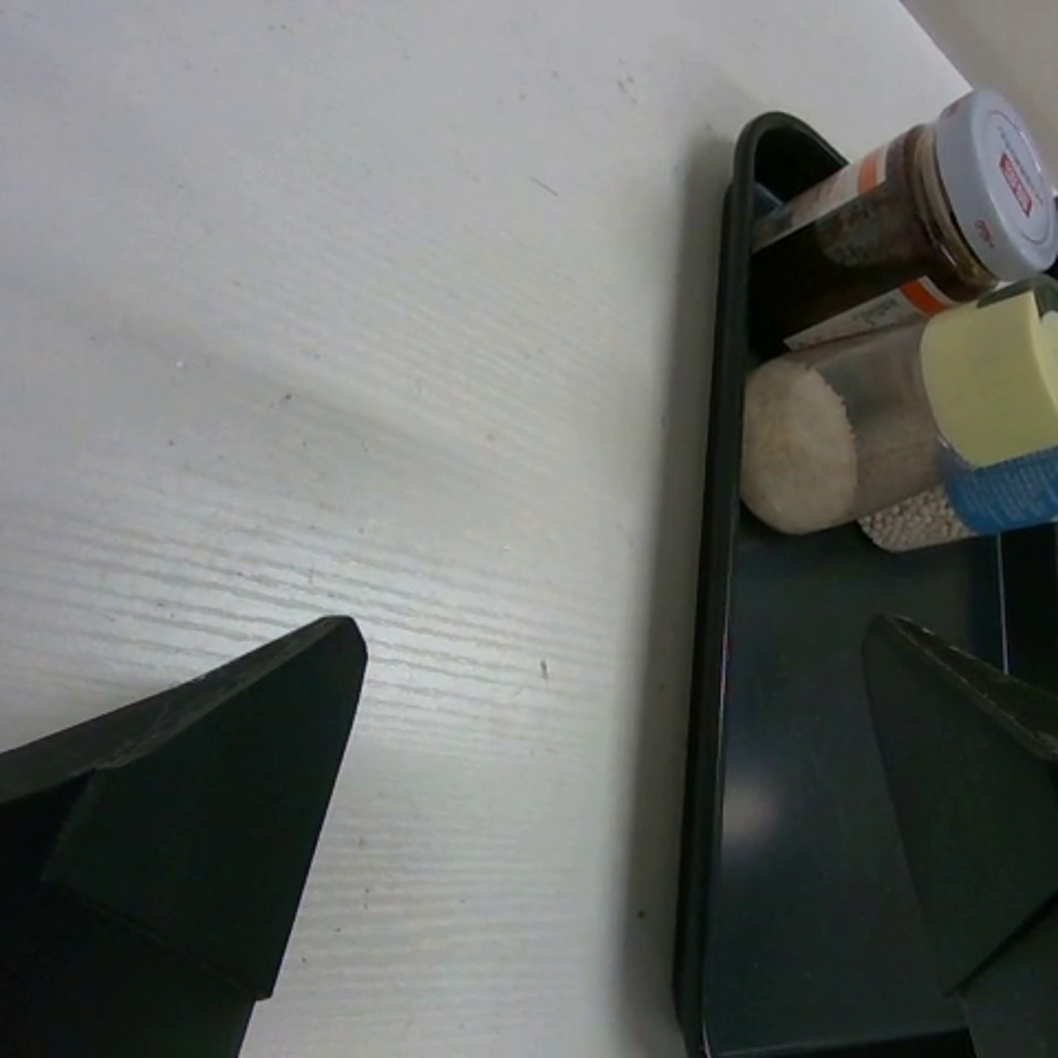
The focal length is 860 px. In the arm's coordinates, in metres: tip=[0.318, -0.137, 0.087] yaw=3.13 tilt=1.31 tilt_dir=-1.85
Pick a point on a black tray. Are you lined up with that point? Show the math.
Black tray: at (801, 946)
Where the gripper would land if it went straight down: (396, 686)
Error right in the image ≈ 0.148 m
Error up in the image ≈ -0.069 m
Image right, in the arm's axes = (cos(yaw), sin(yaw)) = (cos(3.13), sin(3.13)) = (-1.000, 0.012)
Image up, in the arm's axes = (-sin(yaw), cos(yaw)) = (-0.012, -1.000)
Move = error right × image right + error up × image up = 0.148 × (-1.000, 0.012) + (-0.069) × (-0.012, -1.000) = (-0.147, 0.071) m
New position = tip + move = (0.318, -0.137) + (-0.147, 0.071) = (0.171, -0.066) m
Length of the move = √((-0.147)² + 0.071²) = 0.163 m
Lined up (within 0.02 m)? 0.163 ≥ 0.02, so no
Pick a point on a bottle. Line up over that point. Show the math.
Bottle: at (865, 419)
Where the gripper would land if it went straight down: (396, 686)
Error right in the image ≈ 0.116 m
Error up in the image ≈ 0.085 m
Image right, in the arm's axes = (cos(yaw), sin(yaw)) = (cos(3.13), sin(3.13)) = (-1.000, 0.012)
Image up, in the arm's axes = (-sin(yaw), cos(yaw)) = (-0.012, -1.000)
Move = error right × image right + error up × image up = 0.116 × (-1.000, 0.012) + 0.085 × (-0.012, -1.000) = (-0.117, -0.084) m
New position = tip + move = (0.318, -0.137) + (-0.117, -0.084) = (0.201, -0.221) m
Length of the move = √((-0.117)² + (-0.084)²) = 0.144 m
Lined up before moving (within 0.02 m)? 0.144 ≥ 0.02, so no
